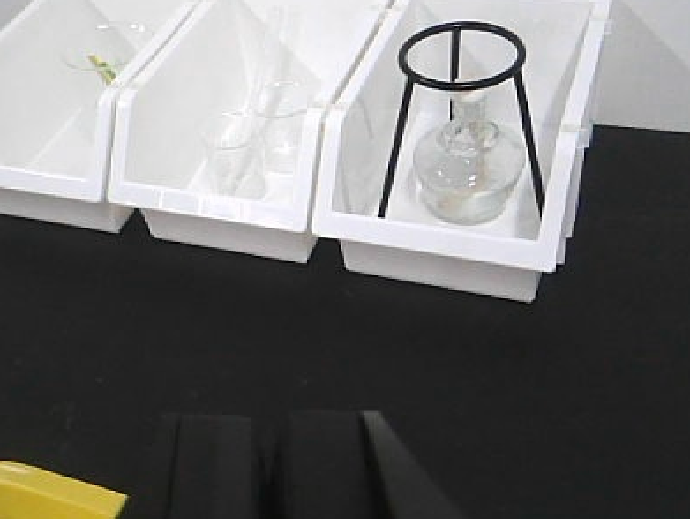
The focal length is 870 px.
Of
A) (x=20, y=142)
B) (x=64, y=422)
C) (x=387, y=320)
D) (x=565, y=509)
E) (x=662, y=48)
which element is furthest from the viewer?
(x=20, y=142)

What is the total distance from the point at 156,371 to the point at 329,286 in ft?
0.45

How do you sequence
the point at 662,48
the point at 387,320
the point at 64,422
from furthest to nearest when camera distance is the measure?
the point at 662,48, the point at 387,320, the point at 64,422

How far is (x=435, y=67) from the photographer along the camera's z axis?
2.051 ft

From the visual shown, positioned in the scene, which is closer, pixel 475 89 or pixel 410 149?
pixel 475 89

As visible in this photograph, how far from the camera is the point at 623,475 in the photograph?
1.639ft

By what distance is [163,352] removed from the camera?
1.936 feet

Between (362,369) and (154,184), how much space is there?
224 mm

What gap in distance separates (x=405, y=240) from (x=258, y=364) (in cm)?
12.6

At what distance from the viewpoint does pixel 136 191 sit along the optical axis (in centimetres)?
61.9

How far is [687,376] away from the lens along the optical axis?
21.50 inches

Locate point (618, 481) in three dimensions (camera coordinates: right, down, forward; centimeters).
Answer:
(14.8, 12.1, 49.7)

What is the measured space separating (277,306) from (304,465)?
0.51 meters

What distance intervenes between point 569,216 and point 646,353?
9.7cm

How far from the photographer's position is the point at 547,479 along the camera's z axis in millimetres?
501

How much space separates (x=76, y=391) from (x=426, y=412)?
9.05 inches

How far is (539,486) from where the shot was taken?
0.50 meters

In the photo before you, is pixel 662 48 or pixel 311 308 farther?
pixel 662 48

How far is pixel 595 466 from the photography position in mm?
505

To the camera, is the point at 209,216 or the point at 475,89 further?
the point at 209,216

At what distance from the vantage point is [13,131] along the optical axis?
0.73 m

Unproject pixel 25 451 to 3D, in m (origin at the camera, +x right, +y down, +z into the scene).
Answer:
(-0.201, 0.121, 0.537)

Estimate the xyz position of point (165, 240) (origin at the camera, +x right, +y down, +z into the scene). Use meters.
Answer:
(-0.142, -0.014, 0.676)
